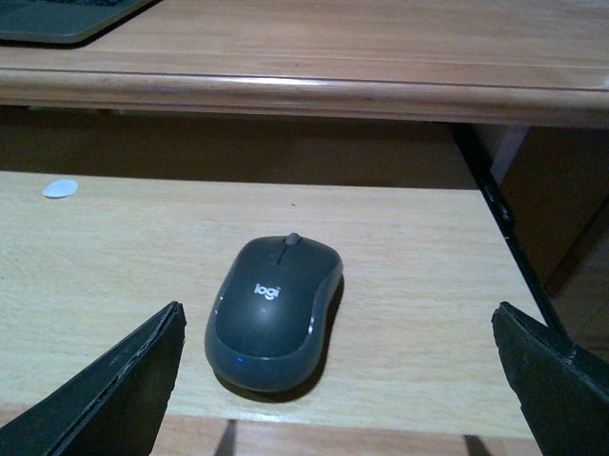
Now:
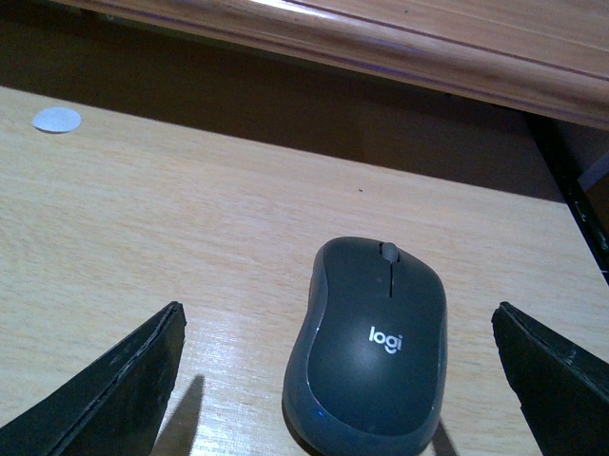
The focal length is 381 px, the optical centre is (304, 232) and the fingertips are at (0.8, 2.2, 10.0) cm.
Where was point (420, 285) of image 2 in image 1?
[306, 255]
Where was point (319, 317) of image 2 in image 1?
[224, 288]
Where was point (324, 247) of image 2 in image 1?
[246, 245]
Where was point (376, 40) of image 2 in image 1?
[271, 89]
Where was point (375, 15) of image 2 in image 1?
[270, 72]
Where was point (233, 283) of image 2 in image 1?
[183, 282]
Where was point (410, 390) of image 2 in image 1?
[285, 324]
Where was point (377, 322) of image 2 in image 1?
[262, 281]
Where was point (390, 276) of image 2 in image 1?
[282, 252]
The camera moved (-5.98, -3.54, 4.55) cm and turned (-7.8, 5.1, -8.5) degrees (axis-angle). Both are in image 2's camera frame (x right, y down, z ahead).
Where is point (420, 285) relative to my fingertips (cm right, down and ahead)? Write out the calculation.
In image 1: (306, 255)
Lens distortion: small
With the camera's turn undone = (306, 255) rotated by (7.8, -5.1, 8.5) degrees = (272, 201)
Shift in x = 272 − 420 = -148 px
Pixels from centre = 272 − 304 = -32 px
Depth = (focal length × move right − pixels from centre × move ahead) ÷ shift = (381 × (-5.98) − (-32) × 4.55) ÷ (-148) = (-2278.38 − (-145.6)) ÷ (-148) = -2132.78 ÷ (-148) = 14.4 cm
Right of the camera = (x − centre x) × depth ÷ focal length = (420 − 304) × 14.4 ÷ 381 = 4.4 cm
Down from the camera = (y − centre y) × depth ÷ focal length = (285 − 232) × 14.4 ÷ 381 = 2.0 cm
From the fingertips = (right, down, depth) − fingertips = (4.4, 2.0, 14.4) − (0.8, 2.2, 10.0) = (3.6, -0.2, 4.4) cm
Would the fingertips close on that exact spot? no
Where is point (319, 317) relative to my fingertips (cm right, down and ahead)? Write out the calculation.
In image 1: (224, 288)
Lens distortion: small
With the camera's turn undone = (224, 288) rotated by (7.8, -5.1, 8.5) degrees = (185, 221)
Shift in x = 185 − 319 = -134 px
Pixels from centre = 185 − 304 = -119 px
Depth = (focal length × move right − pixels from centre × move ahead) ÷ shift = (381 × (-5.98) − (-119) × 4.55) ÷ (-134) = (-2278.38 − (-541.45)) ÷ (-134) = -1736.93 ÷ (-134) = 13.0 cm
Right of the camera = (x − centre x) × depth ÷ focal length = (319 − 304) × 13.0 ÷ 381 = 0.5 cm
Down from the camera = (y − centre y) × depth ÷ focal length = (317 − 232) × 13.0 ÷ 381 = 2.9 cm
From the fingertips = (right, down, depth) − fingertips = (0.5, 2.9, 13.0) − (0.8, 2.2, 10.0) = (-0.3, 0.7, 3.0) cm
Would the fingertips close on that exact spot? no
